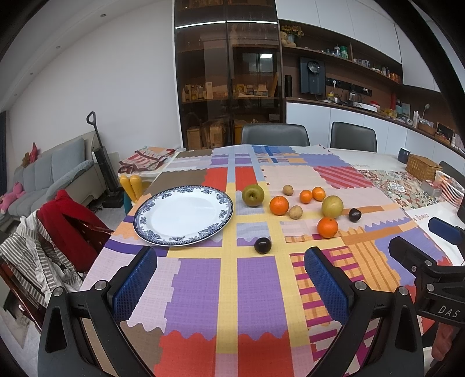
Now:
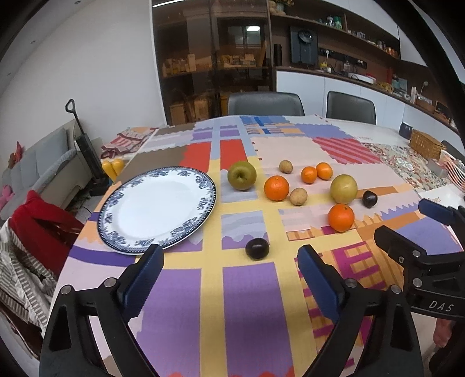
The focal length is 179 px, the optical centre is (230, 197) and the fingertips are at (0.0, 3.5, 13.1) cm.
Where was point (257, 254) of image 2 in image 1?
[262, 249]
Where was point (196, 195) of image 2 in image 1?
[217, 208]
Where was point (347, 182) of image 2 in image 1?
[334, 201]
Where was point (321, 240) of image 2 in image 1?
[311, 243]
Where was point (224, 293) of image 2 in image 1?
[237, 275]
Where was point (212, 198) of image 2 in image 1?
[229, 211]
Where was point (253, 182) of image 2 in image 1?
[261, 201]
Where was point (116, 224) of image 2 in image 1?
[150, 225]
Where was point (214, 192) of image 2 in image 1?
[231, 206]
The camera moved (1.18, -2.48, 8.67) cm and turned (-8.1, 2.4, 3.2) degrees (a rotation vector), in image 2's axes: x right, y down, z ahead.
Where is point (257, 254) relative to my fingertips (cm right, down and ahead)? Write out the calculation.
Match in image 1: (262, 249)
Lens distortion: small
With the camera's turn undone = (262, 249) rotated by (8.1, -2.4, -3.2) degrees = (256, 221)
Shift in y = 221 - 254 = -33 px
Pixels from centre = 221 - 197 = 24 px
Depth = (focal length · move down - pixels from centre · move ahead) / shift = (179 · (-2.48) - 24 · 8.67) / (-33) = (-443.92 - 208.08) / (-33) = -652 / (-33) = 19.8 cm
Right of the camera ≈ 3.2 cm
Down from the camera ≈ 6.6 cm
From the fingertips = (right, down, depth) - fingertips = (3.2, 6.6, 19.8) - (0.0, 3.5, 13.1) = (3.2, 3.1, 6.7) cm
Between the fingers? no
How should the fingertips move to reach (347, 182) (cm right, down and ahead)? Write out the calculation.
Match in image 1: (334, 201)
Lens distortion: too large to triangulate
Estimated depth ≈ 23.7 cm
Right of the camera ≈ 18.3 cm
Down from the camera ≈ -2.3 cm
From the fingertips = (right, down, depth) - fingertips = (18.3, -2.3, 23.7) - (0.0, 3.5, 13.1) = (18.3, -5.8, 10.6) cm
Between the fingers? no
